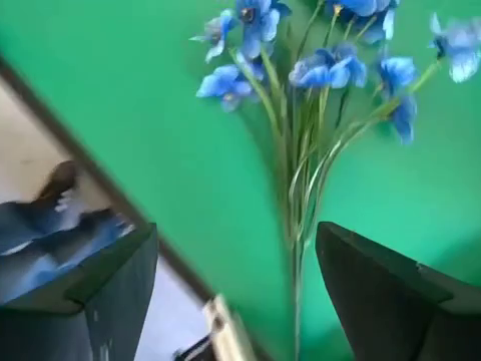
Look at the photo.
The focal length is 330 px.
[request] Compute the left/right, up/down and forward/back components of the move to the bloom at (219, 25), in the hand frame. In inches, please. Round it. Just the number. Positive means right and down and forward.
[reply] 0, -3, 7
